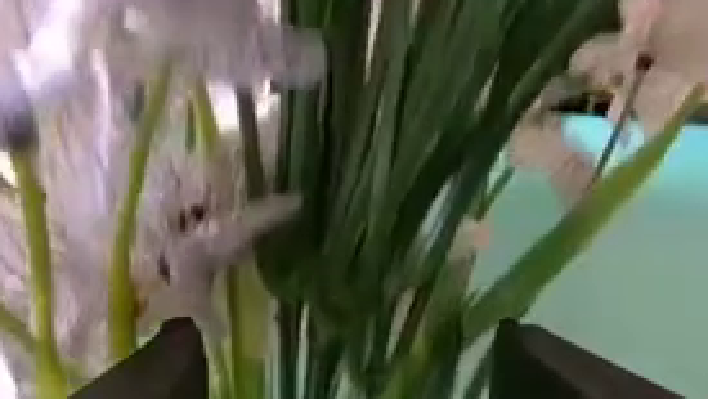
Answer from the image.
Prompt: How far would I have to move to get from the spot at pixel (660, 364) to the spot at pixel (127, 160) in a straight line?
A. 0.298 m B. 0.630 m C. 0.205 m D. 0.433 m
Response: D. 0.433 m

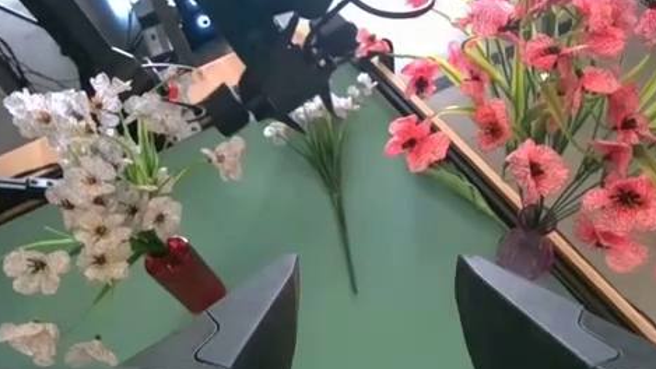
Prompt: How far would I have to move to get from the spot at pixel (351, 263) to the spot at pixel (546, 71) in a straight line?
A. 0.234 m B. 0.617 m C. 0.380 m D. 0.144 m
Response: C. 0.380 m

